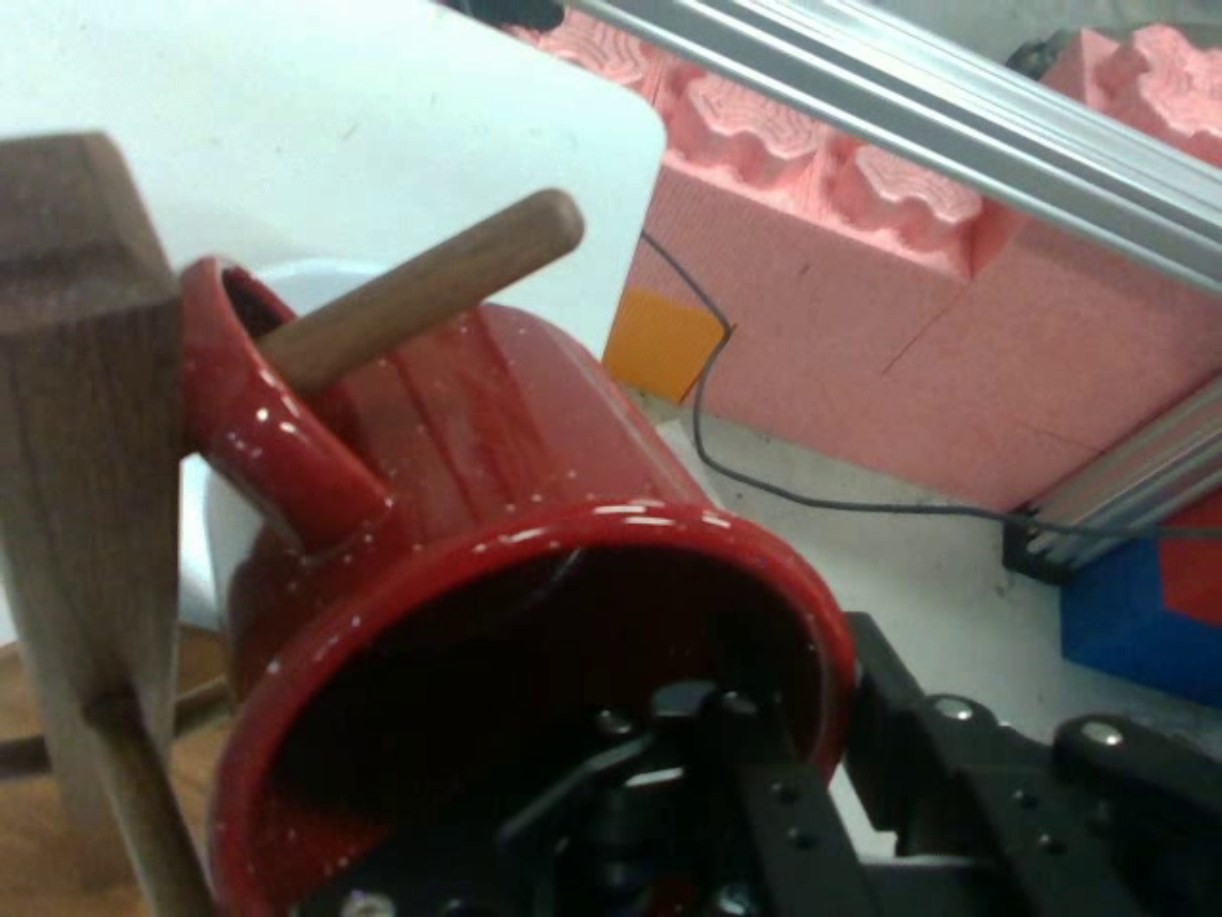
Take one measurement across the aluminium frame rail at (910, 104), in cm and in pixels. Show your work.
Actual size ~ 8.1 cm
Edges: (891, 149), (941, 38)
Size in pixels = sqrt((941 - 891)**2 + (149 - 38)**2) = 122 px
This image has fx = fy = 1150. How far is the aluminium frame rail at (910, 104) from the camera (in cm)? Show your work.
Depth = focal length * actual size / size in pixels = 1150 * 8.1 / 122 = 76.4 cm
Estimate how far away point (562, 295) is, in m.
0.535
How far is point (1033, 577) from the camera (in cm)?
127.2
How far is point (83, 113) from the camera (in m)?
0.505
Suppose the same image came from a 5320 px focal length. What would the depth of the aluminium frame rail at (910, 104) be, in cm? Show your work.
Depth = focal length * actual size / size in pixels = 5320 * 8.1 / 122 = 353.2 cm
